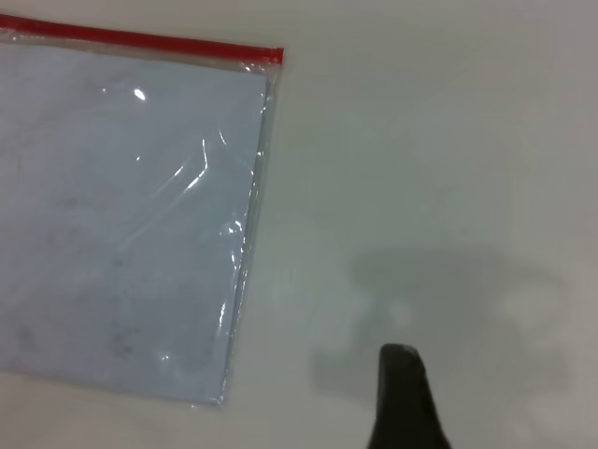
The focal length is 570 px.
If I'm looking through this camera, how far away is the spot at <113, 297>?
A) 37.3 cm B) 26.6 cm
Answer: A
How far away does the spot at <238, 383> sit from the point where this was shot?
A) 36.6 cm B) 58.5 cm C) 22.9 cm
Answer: A
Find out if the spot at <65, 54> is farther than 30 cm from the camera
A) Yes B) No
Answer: A
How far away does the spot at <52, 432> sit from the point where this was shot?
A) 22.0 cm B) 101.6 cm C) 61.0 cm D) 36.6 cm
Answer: D
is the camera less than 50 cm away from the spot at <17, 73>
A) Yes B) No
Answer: A
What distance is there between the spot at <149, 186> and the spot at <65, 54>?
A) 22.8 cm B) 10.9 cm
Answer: B
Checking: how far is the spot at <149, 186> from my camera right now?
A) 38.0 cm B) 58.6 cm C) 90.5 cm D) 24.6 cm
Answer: A
